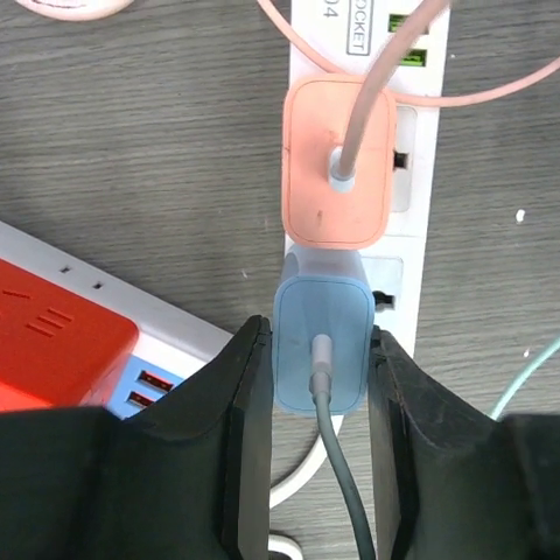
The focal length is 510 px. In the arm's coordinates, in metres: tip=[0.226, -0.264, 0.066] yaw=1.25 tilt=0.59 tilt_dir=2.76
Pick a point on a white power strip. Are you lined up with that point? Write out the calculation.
White power strip: pixel (344, 26)
Spot straight below the gripper: (325, 343)
Gap right in the image ≈ 0.007 m
Gap up in the image ≈ 0.092 m
Image right, in the arm's axes = (cos(yaw), sin(yaw)) = (cos(1.25), sin(1.25)) = (0.315, 0.949)
Image up, in the arm's axes = (-sin(yaw), cos(yaw)) = (-0.949, 0.315)
Move = gap right × image right + gap up × image up = 0.007 × (0.315, 0.949) + 0.092 × (-0.949, 0.315) = (-0.085, 0.036) m
Target = tip + move = (0.226, -0.264) + (-0.085, 0.036) = (0.141, -0.228) m
Distance to move = √((-0.085)² + 0.036²) = 0.092 m
Lined up (within 0.02 m)? 0.092 ≥ 0.02, so no
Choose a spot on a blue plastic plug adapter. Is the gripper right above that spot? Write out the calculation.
Blue plastic plug adapter: pixel (323, 298)
Spot straight below the gripper: (325, 343)
Gap right in the image ≈ -0.001 m
Gap up in the image ≈ 0.019 m
Image right, in the arm's axes = (cos(yaw), sin(yaw)) = (cos(1.25), sin(1.25)) = (0.315, 0.949)
Image up, in the arm's axes = (-sin(yaw), cos(yaw)) = (-0.949, 0.315)
Move = gap right × image right + gap up × image up = -0.001 × (0.315, 0.949) + 0.019 × (-0.949, 0.315) = (-0.018, 0.005) m
Target = tip + move = (0.226, -0.264) + (-0.018, 0.005) = (0.208, -0.259) m
Distance to move = √((-0.018)² + 0.005²) = 0.019 m
Lined up (within 0.02 m)? 0.019 < 0.02, so yes
